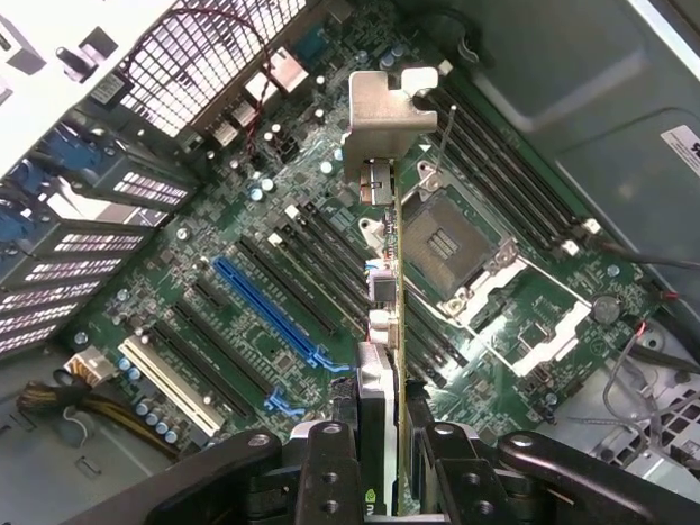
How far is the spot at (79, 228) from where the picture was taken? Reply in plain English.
Around 21.0 centimeters.
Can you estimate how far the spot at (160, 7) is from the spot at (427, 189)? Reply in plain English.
I get 19.4 centimeters.
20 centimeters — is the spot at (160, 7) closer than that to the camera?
yes
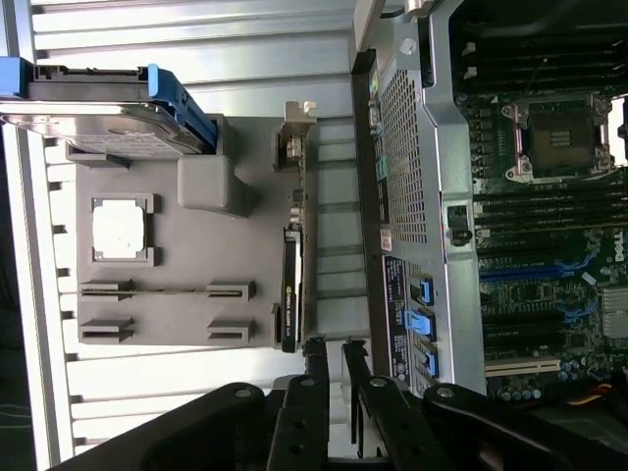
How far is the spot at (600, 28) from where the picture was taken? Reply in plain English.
Around 33.2 centimeters.
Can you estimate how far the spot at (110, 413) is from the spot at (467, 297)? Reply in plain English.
I get 34.6 centimeters.
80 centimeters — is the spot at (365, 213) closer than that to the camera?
yes
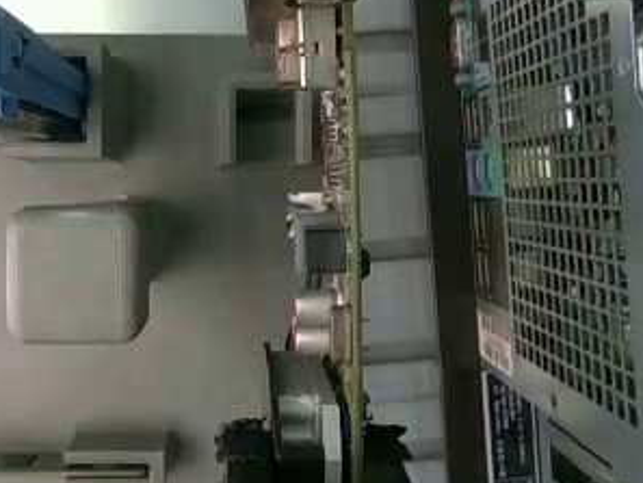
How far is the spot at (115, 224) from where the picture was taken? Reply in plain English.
Around 17.8 centimeters.
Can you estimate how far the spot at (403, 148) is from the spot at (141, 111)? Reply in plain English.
I get 10.0 centimeters.
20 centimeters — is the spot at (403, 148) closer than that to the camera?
no
